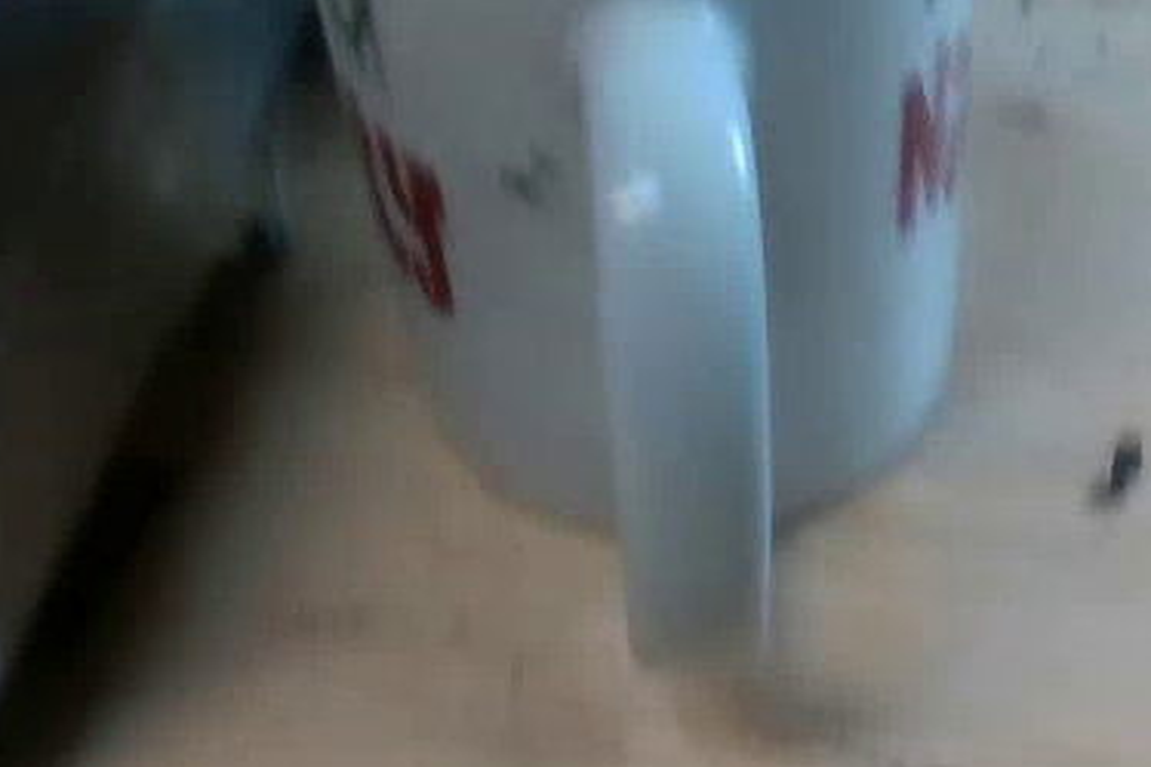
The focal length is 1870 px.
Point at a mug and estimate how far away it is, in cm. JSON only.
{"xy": [620, 217], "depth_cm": 17.7}
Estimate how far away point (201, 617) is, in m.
0.26
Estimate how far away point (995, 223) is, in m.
0.30
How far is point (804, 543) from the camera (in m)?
0.26
